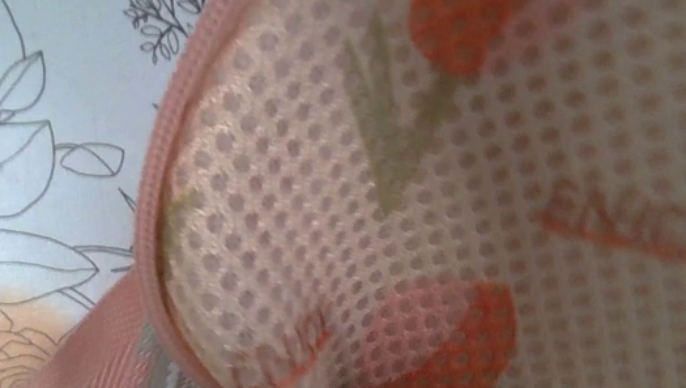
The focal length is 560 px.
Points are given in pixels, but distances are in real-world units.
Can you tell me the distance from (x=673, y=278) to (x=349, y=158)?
2.34 inches

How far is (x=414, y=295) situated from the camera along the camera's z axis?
9.6 cm

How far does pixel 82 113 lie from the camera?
9.1 cm

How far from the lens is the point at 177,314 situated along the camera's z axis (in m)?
0.083

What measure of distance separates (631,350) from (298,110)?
71mm

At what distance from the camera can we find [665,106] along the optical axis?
0.092 metres

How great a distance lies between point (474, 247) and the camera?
9.7 cm

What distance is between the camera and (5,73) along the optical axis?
0.290ft

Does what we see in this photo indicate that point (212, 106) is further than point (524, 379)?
No

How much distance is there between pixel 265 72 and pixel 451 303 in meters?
0.050

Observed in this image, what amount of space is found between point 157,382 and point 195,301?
24mm

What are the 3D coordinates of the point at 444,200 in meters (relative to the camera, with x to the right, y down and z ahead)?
(0.017, 0.001, 0.094)

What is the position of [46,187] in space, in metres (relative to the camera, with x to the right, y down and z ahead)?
(-0.049, -0.001, 0.090)

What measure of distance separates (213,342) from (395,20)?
54 mm

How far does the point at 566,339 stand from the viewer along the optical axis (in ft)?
0.324

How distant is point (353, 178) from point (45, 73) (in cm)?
5.2

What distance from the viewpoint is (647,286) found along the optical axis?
0.097 meters

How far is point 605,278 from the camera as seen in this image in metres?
0.097

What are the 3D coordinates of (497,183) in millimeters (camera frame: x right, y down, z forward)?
(25, -2, 95)
